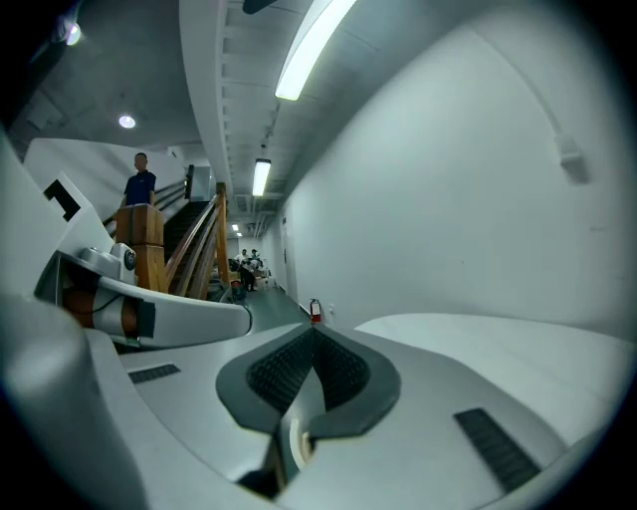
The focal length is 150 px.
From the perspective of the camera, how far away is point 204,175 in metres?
5.085

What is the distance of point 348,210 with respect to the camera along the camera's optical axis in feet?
4.095

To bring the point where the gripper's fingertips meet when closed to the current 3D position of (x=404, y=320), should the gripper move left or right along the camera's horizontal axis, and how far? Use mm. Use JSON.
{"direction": "right", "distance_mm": 371}

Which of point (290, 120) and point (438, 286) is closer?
point (438, 286)

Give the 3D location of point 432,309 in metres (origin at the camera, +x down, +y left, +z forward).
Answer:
(0.294, -0.584, 0.627)

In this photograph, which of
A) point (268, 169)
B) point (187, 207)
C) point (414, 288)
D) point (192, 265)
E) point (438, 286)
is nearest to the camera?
point (438, 286)

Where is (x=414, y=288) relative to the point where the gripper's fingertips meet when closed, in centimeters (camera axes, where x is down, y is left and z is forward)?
(14.9, -54.0, 62.3)

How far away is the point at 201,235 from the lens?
125.4 centimetres

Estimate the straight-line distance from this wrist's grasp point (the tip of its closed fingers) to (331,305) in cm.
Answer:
160.8

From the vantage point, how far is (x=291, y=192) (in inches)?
108.28

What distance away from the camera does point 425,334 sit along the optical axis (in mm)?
420

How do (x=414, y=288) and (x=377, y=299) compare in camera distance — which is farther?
(x=377, y=299)

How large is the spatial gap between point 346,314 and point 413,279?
2.618ft

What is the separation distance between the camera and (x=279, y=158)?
2180 millimetres

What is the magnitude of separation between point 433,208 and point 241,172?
9.554 feet

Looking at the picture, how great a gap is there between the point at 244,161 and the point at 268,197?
120.1 centimetres

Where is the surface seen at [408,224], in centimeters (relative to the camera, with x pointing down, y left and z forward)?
(-14.9, -50.4, 75.0)

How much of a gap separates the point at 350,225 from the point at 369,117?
2.888 ft

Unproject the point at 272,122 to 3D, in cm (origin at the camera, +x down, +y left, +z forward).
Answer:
(-151.3, 52.8, 139.2)

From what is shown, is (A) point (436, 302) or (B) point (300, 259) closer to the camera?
(A) point (436, 302)

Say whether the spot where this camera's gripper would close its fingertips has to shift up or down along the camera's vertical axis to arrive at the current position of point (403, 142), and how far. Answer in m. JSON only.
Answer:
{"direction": "up", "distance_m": 0.684}

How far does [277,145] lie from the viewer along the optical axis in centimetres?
185.9

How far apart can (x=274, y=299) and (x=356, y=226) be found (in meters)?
3.027

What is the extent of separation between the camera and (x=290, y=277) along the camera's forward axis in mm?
3261

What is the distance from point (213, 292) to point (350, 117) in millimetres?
2378

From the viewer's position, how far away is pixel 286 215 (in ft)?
10.412

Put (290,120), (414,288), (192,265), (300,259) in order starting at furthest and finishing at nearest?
(300,259)
(290,120)
(192,265)
(414,288)
